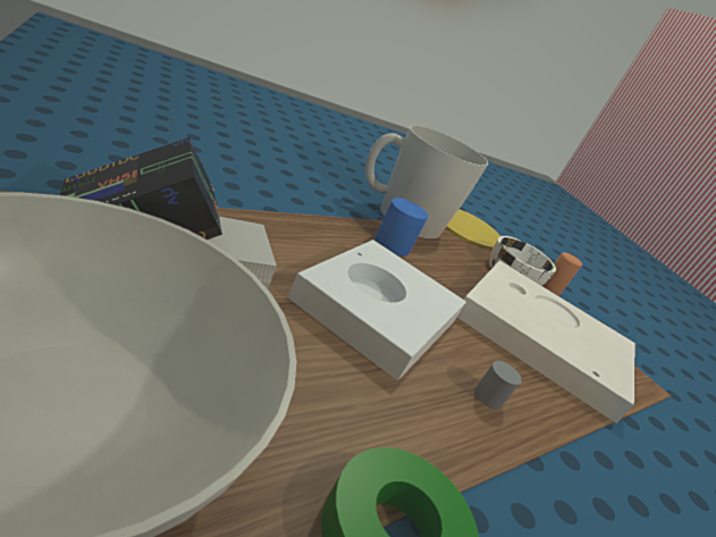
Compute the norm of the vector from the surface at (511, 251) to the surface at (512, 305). Approximately 0.159 m.
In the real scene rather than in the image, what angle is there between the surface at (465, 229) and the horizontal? Approximately 0°.
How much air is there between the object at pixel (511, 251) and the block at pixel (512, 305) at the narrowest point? Approximately 0.011 m.
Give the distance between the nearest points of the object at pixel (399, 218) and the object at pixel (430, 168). Approximately 0.025 m.
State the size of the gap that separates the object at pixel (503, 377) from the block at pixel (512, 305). Approximately 0.064 m.
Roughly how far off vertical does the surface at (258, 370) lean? Approximately 28°.
